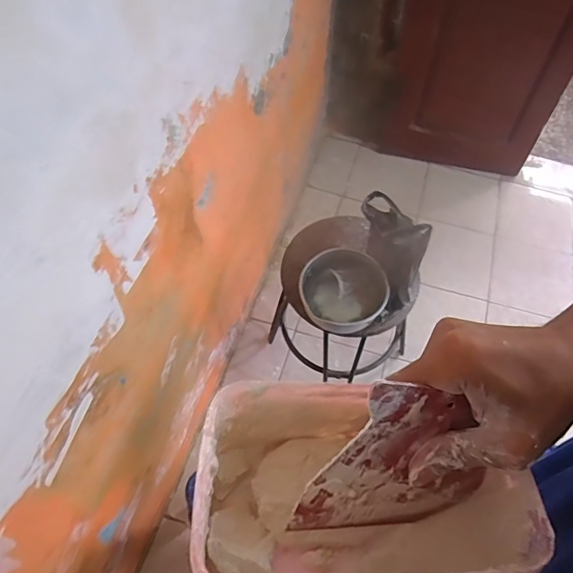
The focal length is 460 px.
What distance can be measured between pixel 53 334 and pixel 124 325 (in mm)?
167

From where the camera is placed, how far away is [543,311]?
158.5cm

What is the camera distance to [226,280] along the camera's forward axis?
4.013 ft

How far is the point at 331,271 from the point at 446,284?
78.4 centimetres

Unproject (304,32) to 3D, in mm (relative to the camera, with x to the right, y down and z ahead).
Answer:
(51, -665, 1226)

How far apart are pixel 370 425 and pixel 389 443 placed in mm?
19

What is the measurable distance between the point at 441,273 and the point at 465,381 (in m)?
1.520

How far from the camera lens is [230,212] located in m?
1.090

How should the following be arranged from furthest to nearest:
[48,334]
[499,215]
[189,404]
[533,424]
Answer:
[499,215]
[189,404]
[48,334]
[533,424]

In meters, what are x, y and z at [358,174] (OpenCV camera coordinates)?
(0.295, -0.448, 1.844)

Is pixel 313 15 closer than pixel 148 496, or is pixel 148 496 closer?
pixel 148 496

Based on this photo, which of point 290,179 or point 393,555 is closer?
point 393,555

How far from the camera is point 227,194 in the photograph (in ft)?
3.375

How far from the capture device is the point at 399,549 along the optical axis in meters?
0.283

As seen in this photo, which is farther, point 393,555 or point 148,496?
point 148,496

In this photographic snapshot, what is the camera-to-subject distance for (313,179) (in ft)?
5.828

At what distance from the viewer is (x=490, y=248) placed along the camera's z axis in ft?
5.753

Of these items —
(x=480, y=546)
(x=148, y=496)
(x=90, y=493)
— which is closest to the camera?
(x=480, y=546)

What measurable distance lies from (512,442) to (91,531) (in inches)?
33.28

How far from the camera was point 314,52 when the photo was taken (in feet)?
4.514

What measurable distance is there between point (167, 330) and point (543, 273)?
1.430 meters

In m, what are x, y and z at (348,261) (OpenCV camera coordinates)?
(0.142, -0.056, 1.040)

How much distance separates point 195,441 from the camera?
1.307 meters
